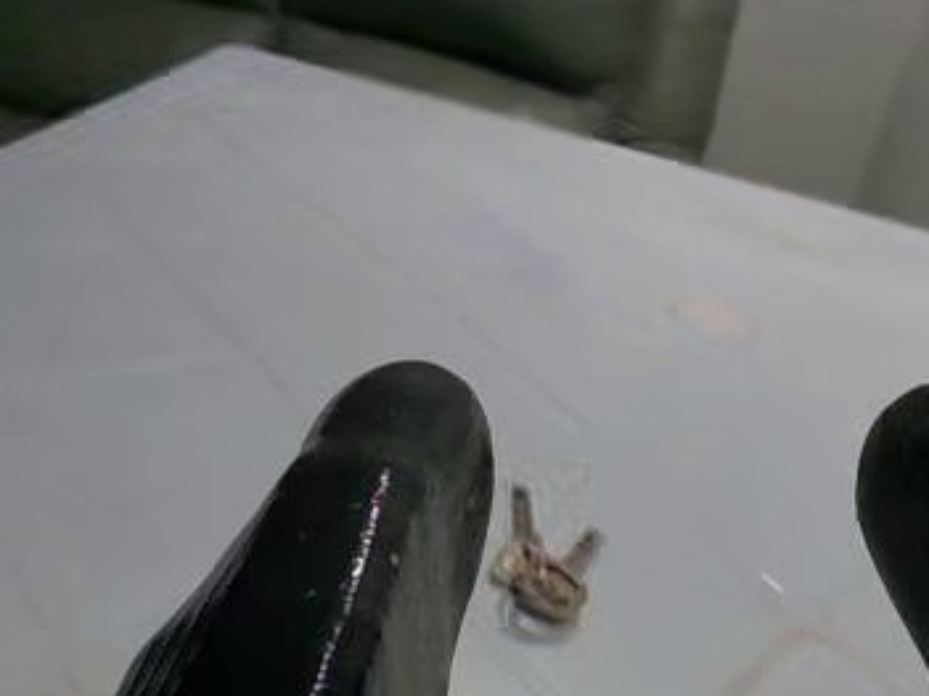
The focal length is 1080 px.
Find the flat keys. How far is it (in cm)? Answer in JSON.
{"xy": [543, 572], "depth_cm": 33.6}
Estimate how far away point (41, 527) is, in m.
0.296
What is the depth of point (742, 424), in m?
0.494
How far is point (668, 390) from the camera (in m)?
0.507
